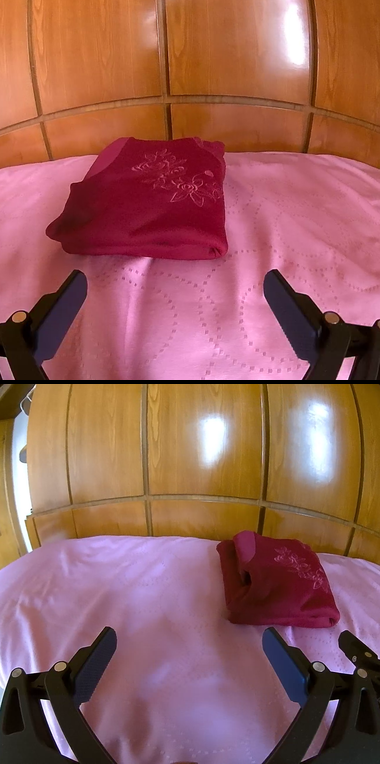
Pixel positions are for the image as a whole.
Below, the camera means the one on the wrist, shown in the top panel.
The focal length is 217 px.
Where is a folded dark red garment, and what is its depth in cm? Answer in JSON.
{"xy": [146, 206], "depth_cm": 25.3}
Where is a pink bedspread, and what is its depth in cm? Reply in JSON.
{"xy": [297, 258], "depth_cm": 23.6}
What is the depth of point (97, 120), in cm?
55.4
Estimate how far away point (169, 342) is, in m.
0.174
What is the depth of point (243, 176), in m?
0.394
